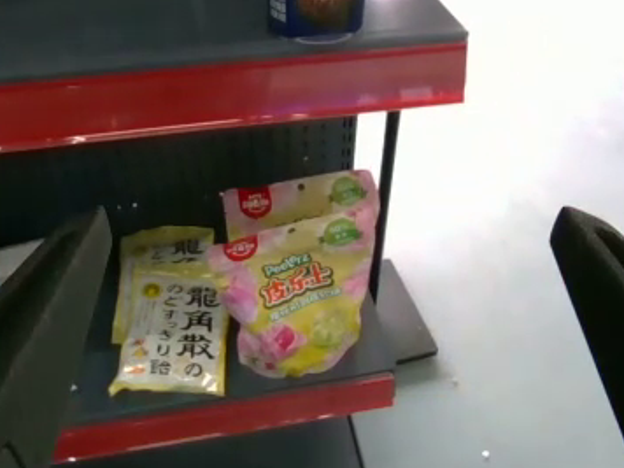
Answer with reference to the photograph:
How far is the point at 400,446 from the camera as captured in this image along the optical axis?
4.138ft

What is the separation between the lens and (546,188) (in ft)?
6.201

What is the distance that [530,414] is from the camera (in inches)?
52.33

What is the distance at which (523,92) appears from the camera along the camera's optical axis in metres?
2.269

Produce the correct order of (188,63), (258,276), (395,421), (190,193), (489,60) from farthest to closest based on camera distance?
(489,60) > (395,421) > (190,193) > (258,276) > (188,63)

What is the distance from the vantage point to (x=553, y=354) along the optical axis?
1.441 m

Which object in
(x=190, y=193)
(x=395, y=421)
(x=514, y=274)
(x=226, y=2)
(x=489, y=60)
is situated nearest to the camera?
(x=226, y=2)

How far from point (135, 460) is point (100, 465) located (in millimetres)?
63

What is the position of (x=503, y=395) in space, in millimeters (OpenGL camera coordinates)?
(443, -375, -1358)

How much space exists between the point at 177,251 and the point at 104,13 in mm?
426

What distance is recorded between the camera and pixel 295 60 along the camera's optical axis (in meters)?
0.384

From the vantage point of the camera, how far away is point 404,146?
2013 millimetres

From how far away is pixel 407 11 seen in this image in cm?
42.9

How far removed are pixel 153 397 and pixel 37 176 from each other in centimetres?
34.9

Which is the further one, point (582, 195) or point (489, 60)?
point (489, 60)

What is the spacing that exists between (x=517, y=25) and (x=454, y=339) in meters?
1.749

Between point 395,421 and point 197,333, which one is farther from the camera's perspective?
point 395,421

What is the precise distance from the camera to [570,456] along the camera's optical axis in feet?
4.143

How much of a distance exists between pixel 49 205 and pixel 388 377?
523mm

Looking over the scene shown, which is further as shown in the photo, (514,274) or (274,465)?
(514,274)

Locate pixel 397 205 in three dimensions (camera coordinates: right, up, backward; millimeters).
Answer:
(258, 86, -1799)

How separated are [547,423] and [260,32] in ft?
3.977

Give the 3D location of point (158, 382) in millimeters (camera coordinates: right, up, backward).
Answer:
(-181, -175, -668)
